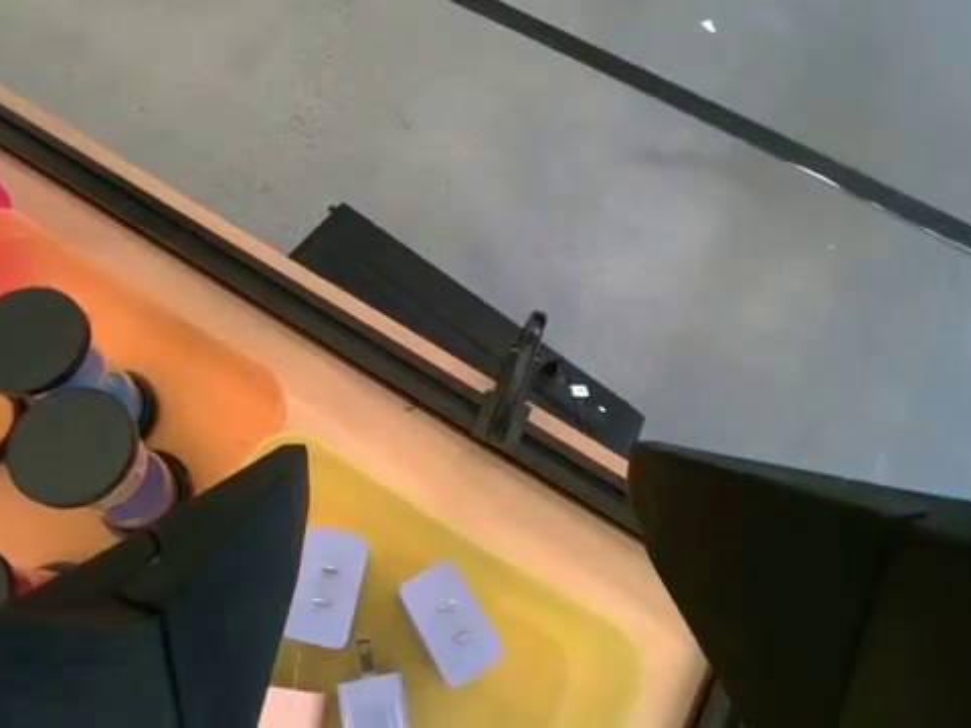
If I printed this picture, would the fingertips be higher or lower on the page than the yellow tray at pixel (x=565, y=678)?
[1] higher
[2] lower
1
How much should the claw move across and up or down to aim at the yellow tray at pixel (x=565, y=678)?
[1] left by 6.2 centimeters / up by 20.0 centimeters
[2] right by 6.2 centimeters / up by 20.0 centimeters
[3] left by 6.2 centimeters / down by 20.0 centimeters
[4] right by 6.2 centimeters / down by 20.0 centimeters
4
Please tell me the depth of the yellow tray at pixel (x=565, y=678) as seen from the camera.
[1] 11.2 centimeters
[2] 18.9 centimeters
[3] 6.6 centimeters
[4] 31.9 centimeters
4
